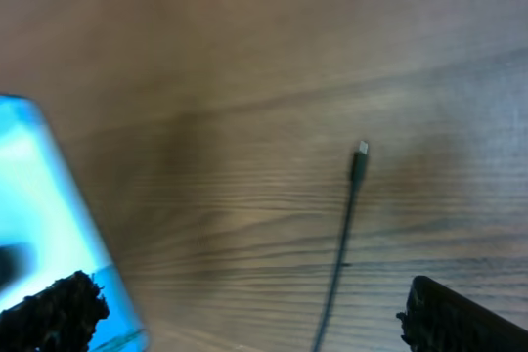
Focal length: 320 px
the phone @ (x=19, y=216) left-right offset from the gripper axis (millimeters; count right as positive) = -111
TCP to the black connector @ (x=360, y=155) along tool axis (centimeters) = 12.6
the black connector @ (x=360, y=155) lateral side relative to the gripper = right
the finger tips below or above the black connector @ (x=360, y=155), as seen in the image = below
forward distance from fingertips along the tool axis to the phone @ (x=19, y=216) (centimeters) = 5.3
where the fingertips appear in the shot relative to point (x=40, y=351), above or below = above
